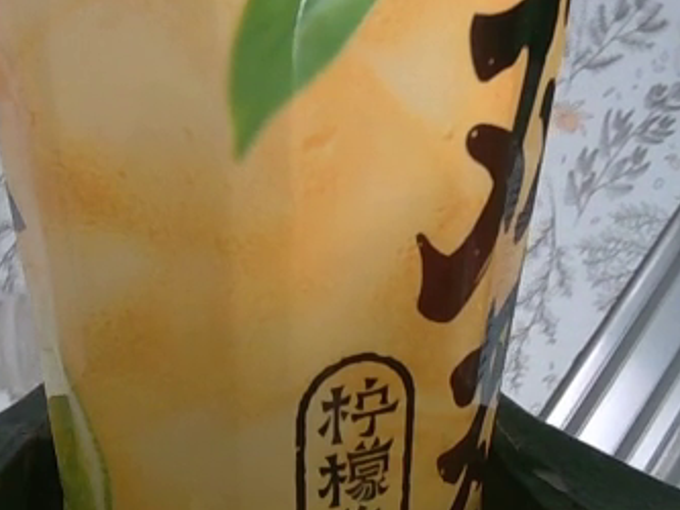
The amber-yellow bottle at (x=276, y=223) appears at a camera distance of sixty-five millimetres.
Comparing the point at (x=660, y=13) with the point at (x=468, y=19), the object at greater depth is the point at (x=660, y=13).
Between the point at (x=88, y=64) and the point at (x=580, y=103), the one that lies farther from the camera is the point at (x=580, y=103).
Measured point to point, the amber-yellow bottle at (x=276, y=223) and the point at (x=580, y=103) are four hundred thirteen millimetres apart.
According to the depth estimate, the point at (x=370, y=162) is sixty-five millimetres from the camera.
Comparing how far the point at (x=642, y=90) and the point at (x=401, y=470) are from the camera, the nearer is the point at (x=401, y=470).
